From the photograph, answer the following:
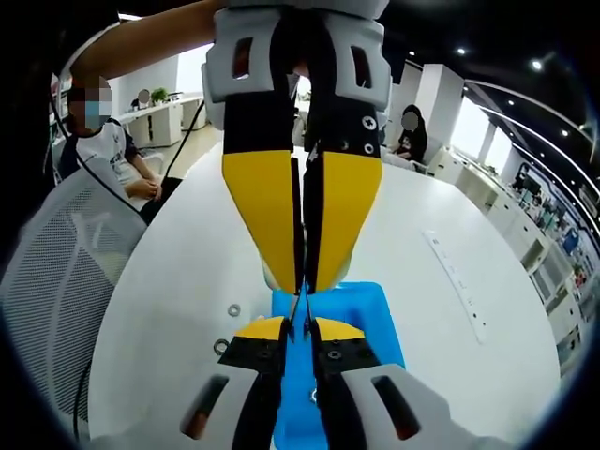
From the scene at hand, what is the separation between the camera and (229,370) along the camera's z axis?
0.05 meters

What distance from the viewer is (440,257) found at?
345 millimetres

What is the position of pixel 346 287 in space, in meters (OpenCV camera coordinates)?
(0.048, 0.063, 0.205)

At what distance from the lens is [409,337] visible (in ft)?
0.69

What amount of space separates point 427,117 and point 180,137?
15.499 feet

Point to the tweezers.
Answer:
(307, 330)

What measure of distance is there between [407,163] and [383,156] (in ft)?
0.84

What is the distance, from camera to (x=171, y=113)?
225.6 cm

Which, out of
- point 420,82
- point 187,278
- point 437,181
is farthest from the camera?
point 420,82

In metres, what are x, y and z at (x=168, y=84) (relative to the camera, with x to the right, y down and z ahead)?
(-3.007, -3.241, 2.769)

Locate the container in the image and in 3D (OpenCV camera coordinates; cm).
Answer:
[361, 314], at (7.4, 10.6, 22.2)

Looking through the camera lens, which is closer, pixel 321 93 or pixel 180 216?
pixel 321 93

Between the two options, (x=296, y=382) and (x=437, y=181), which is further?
(x=437, y=181)

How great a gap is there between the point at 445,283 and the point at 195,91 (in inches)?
197.39

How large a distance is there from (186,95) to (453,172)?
211.45 inches

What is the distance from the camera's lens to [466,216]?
55.6 centimetres

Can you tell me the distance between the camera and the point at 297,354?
179 mm

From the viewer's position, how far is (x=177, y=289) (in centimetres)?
21.0

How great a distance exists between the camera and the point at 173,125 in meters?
2.45
